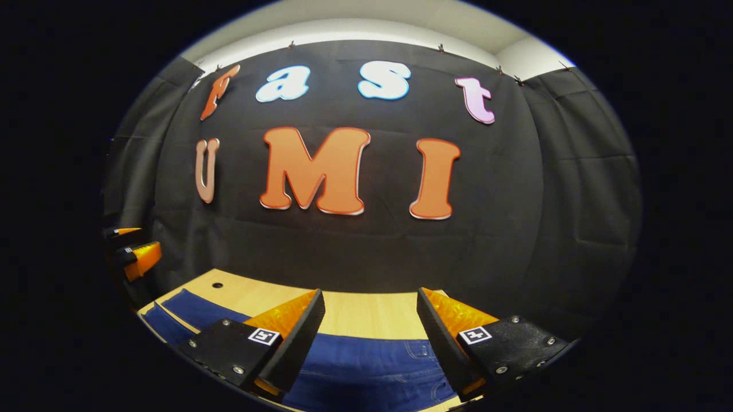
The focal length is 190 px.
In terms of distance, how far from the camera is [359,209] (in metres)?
0.541

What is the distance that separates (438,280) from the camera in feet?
2.096

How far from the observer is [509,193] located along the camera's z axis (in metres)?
0.545

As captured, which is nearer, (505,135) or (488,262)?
(505,135)

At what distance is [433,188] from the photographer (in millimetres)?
535

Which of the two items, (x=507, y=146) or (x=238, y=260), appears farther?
(x=238, y=260)

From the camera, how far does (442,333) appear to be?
0.227 feet

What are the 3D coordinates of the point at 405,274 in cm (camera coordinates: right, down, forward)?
(13.6, 26.7, 62.2)

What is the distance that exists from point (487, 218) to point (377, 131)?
513 mm

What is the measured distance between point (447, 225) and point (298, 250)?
0.515 meters

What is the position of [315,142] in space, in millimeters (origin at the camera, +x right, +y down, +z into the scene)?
(-153, -228, 485)

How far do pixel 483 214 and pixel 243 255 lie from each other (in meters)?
0.925

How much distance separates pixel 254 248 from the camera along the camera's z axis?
57.4 cm

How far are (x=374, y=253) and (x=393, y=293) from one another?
8.92 inches

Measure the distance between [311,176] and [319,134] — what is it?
0.474 feet

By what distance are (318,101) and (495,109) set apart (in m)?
0.639

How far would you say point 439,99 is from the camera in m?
0.459

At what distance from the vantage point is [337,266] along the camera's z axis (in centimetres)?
60.3

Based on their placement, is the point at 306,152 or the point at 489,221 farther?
the point at 489,221

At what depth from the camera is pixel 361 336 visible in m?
0.387

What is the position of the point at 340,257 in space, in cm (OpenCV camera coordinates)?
(-9.3, 17.7, 59.1)
